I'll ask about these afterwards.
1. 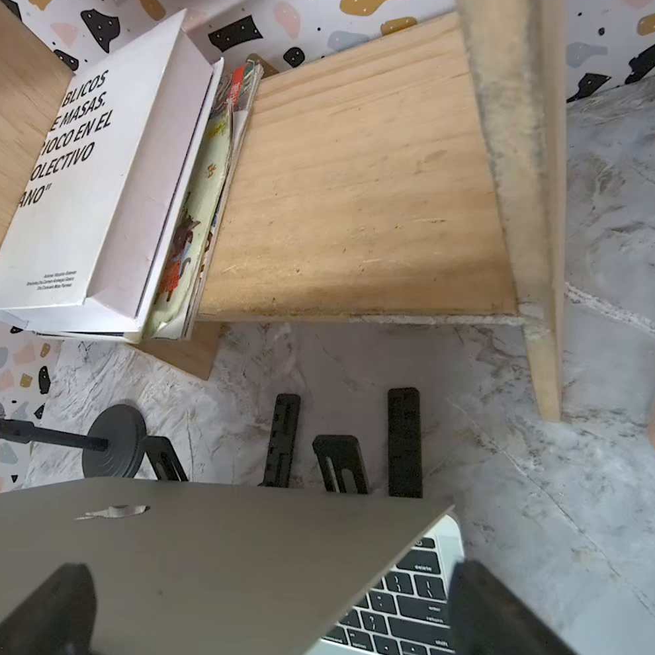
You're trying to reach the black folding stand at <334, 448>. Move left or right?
right
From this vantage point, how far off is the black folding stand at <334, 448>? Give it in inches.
10.9
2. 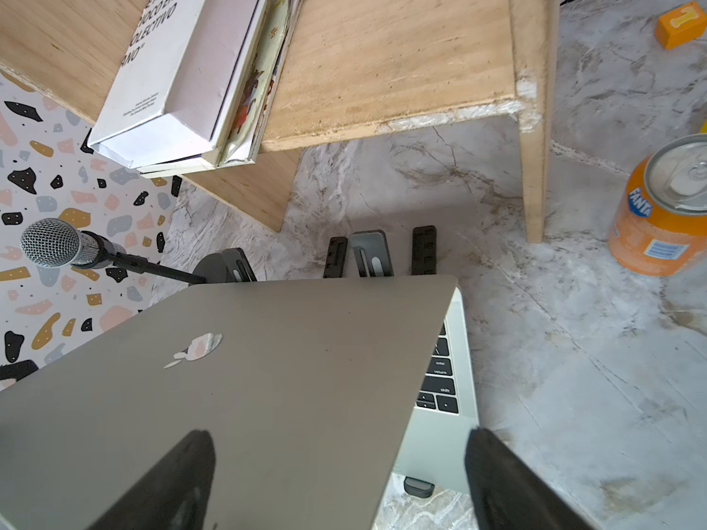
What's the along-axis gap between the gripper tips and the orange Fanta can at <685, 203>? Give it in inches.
5.5
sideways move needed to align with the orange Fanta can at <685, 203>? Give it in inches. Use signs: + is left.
-8.7
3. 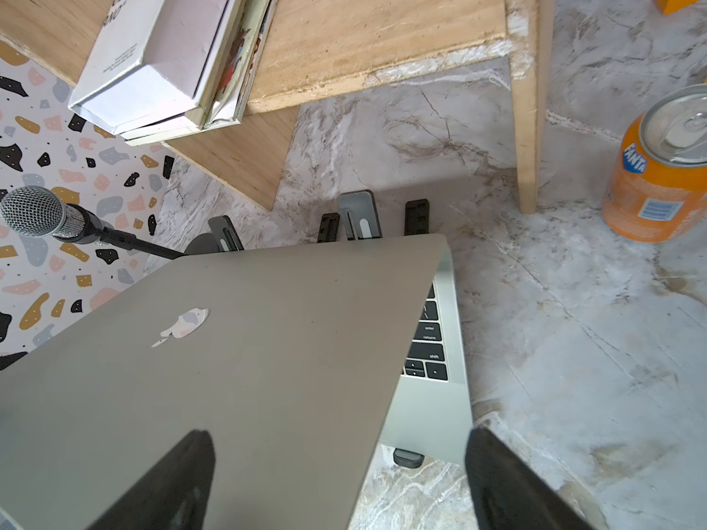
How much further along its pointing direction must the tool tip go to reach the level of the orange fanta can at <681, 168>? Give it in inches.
5.6
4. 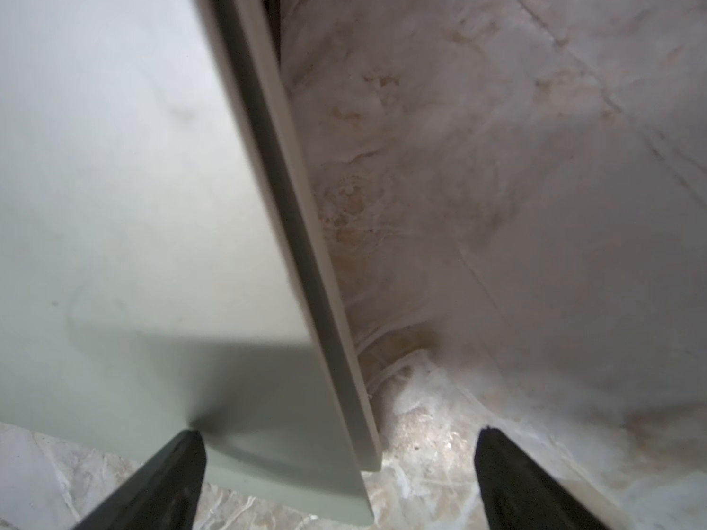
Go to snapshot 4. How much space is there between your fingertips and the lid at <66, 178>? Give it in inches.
3.5
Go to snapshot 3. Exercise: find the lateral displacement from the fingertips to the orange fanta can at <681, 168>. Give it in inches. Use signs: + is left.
-8.3
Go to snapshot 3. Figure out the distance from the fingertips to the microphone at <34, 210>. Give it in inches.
16.1
